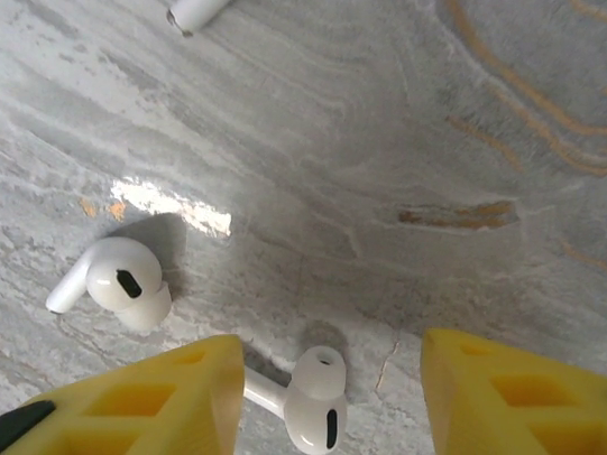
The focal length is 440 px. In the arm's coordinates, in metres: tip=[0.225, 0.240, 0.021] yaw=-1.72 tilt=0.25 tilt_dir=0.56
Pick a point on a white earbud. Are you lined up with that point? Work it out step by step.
White earbud: at (314, 405)
Spot straight below the gripper: (338, 326)
Gap right in the picture ≈ -0.006 m
Gap up in the picture ≈ -0.017 m
Picture right, in the arm's axes = (cos(yaw), sin(yaw)) = (cos(-1.72), sin(-1.72)) = (-0.149, -0.989)
Picture up, in the arm's axes = (-sin(yaw), cos(yaw)) = (0.989, -0.149)
Move = gap right · picture right + gap up · picture up = -0.006 · (-0.149, -0.989) + (-0.017) · (0.989, -0.149) = (-0.016, 0.008) m
Goal = tip + move = (0.225, 0.240) + (-0.016, 0.008) = (0.209, 0.248) m
Distance to move = √((-0.016)² + 0.008²) = 0.018 m
Lined up (within 0.02 m)? 0.018 < 0.02, so yes
